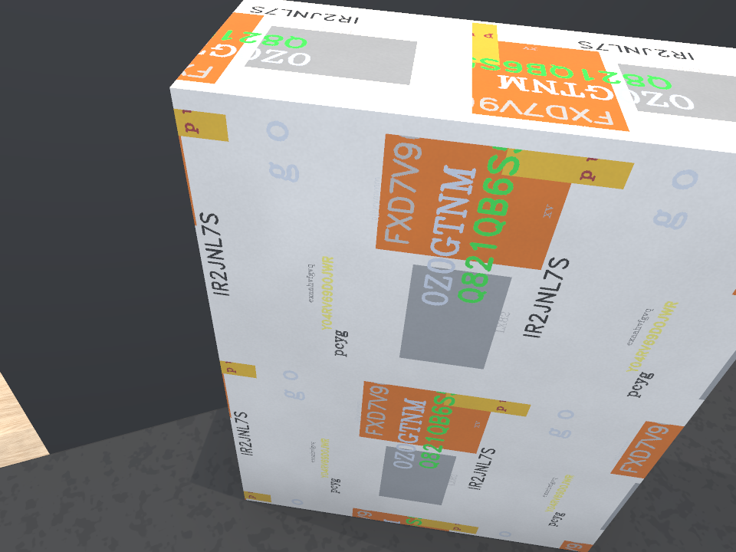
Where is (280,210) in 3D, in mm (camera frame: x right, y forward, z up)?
(-22, 150, 17)

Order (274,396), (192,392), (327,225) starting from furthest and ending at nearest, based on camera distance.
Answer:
1. (192,392)
2. (274,396)
3. (327,225)

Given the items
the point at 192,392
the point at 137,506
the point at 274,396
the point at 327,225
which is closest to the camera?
the point at 327,225

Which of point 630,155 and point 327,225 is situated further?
point 327,225

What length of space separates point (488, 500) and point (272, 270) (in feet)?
0.455

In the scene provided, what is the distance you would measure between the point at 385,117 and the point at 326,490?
0.175 m

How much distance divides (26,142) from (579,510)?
51.4cm

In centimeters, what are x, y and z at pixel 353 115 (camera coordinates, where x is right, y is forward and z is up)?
(-0.3, 13.0, 3.5)

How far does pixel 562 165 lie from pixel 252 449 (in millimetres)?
165

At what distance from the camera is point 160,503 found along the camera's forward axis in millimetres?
263

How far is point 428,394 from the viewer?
19.4 cm

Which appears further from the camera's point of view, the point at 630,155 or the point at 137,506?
the point at 137,506

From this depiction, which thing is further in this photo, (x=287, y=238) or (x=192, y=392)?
(x=192, y=392)

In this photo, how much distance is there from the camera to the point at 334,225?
5.96 inches

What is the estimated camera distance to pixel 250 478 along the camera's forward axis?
0.823 feet

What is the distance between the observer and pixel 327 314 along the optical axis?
0.175 m

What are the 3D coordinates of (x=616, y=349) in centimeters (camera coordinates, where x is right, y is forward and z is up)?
(7.1, 16.9, -2.1)

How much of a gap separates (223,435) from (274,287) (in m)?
0.148

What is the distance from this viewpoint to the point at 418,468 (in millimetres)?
227

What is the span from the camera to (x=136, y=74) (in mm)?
506

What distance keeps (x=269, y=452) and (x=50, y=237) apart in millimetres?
452

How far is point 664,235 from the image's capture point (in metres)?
0.140

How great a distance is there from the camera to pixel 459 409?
198 mm
